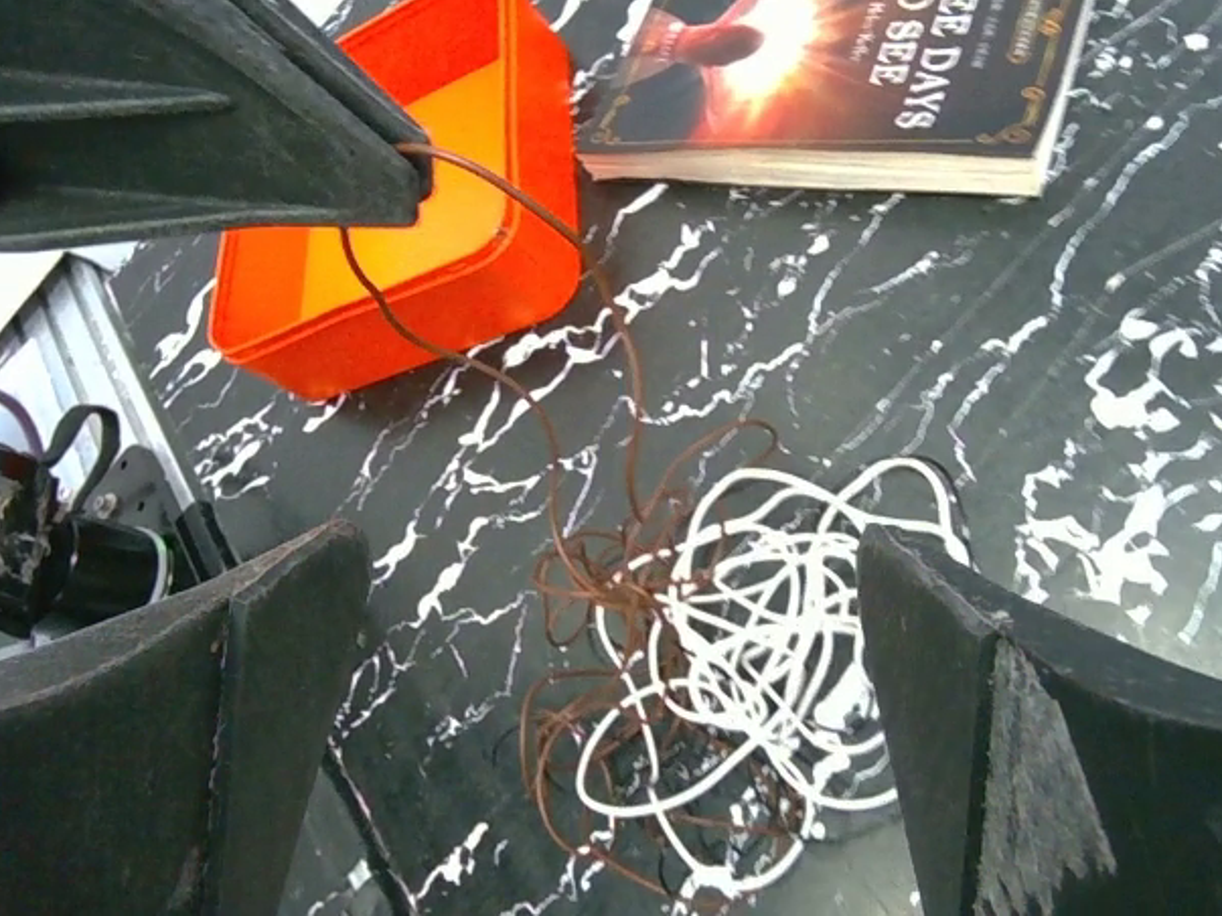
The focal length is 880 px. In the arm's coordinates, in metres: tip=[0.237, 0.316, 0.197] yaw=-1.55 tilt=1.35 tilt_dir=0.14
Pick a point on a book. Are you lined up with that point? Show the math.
Book: pixel (844, 65)
Spot straight below the gripper: (872, 693)
Offset right in the image ≈ 0.025 m (measured in the arm's xy plane; from this camera angle, the point appears left of the landing spot)
Offset up in the image ≈ 0.256 m
Image right, in the arm's axes = (cos(yaw), sin(yaw)) = (cos(-1.55), sin(-1.55)) = (0.021, -1.000)
Image up, in the arm's axes = (-sin(yaw), cos(yaw)) = (1.000, 0.021)
Move = offset right × image right + offset up × image up = 0.025 × (0.021, -1.000) + 0.256 × (1.000, 0.021) = (0.257, -0.020) m
Goal = tip + move = (0.237, 0.316) + (0.257, -0.020) = (0.494, 0.296) m
Distance to move = √(0.257² + (-0.020)²) = 0.258 m
Lined up (within 0.02 m)? 0.258 ≥ 0.02, so no
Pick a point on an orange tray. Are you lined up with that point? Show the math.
Orange tray: pixel (463, 53)
Spot straight below the gripper: (872, 693)
Offset right in the image ≈ -0.181 m
Offset up in the image ≈ 0.362 m
Image right, in the arm's axes = (cos(yaw), sin(yaw)) = (cos(-1.55), sin(-1.55)) = (0.021, -1.000)
Image up, in the arm's axes = (-sin(yaw), cos(yaw)) = (1.000, 0.021)
Move = offset right × image right + offset up × image up = -0.181 × (0.021, -1.000) + 0.362 × (1.000, 0.021) = (0.358, 0.189) m
Goal = tip + move = (0.237, 0.316) + (0.358, 0.189) = (0.595, 0.505) m
Distance to move = √(0.358² + 0.189²) = 0.405 m
Lined up (within 0.02 m)? 0.405 ≥ 0.02, so no
